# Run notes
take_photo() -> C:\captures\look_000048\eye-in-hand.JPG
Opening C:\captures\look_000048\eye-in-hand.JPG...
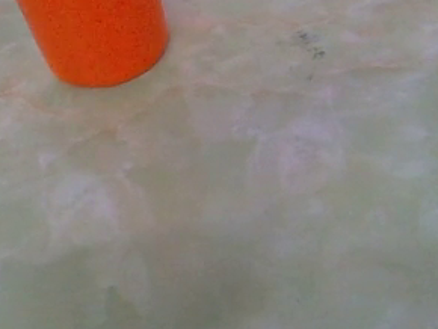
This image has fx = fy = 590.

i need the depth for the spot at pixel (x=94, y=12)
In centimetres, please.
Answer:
20.6 centimeters
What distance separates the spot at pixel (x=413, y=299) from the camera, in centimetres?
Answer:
16.6 centimeters
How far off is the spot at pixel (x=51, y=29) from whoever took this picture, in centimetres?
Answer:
21.3 centimeters
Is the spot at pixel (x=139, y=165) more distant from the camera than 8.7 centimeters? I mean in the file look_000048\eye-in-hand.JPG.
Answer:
yes
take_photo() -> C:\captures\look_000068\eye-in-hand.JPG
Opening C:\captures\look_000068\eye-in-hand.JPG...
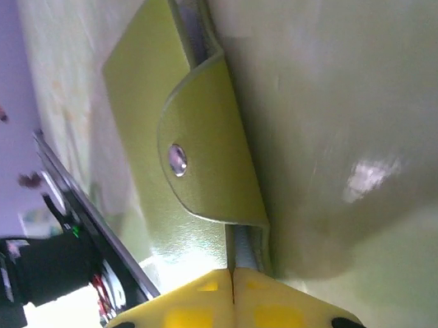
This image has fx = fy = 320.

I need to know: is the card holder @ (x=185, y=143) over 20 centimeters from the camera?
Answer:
no
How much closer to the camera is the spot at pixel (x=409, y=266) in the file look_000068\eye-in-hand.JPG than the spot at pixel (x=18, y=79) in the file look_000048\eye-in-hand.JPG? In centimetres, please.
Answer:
17.5 centimeters
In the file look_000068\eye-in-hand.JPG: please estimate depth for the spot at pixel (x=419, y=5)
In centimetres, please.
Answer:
5.6 centimeters
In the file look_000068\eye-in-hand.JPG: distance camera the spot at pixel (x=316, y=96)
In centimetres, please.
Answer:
7.9 centimeters
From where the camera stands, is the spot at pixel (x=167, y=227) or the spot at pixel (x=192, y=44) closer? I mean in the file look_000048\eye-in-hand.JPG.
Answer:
the spot at pixel (x=167, y=227)
